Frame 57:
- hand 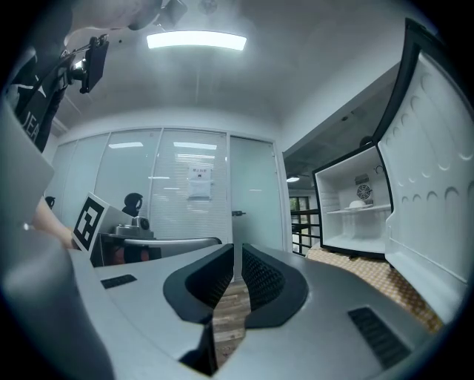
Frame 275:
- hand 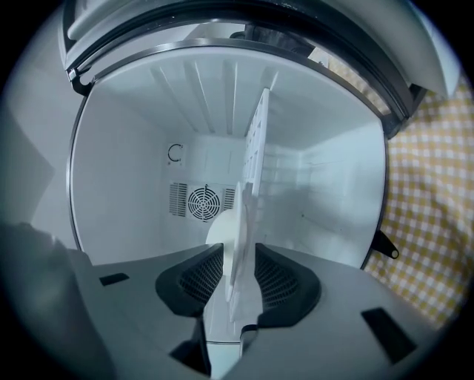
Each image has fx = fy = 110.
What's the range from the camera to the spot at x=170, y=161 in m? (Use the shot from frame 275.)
about 0.26 metres
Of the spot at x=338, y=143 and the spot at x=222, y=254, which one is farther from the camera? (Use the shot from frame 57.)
the spot at x=338, y=143
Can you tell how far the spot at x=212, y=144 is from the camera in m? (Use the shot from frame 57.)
about 1.71 metres
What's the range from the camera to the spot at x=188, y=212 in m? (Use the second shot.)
about 0.28 metres
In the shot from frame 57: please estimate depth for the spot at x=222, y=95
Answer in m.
about 1.99 metres
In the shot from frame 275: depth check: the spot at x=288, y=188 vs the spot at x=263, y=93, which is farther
the spot at x=288, y=188
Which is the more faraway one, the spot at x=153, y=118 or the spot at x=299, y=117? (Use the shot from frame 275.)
the spot at x=153, y=118
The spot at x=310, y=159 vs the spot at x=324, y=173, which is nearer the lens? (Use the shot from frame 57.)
the spot at x=324, y=173
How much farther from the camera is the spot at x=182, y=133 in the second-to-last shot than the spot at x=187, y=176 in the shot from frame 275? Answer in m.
1.35 metres
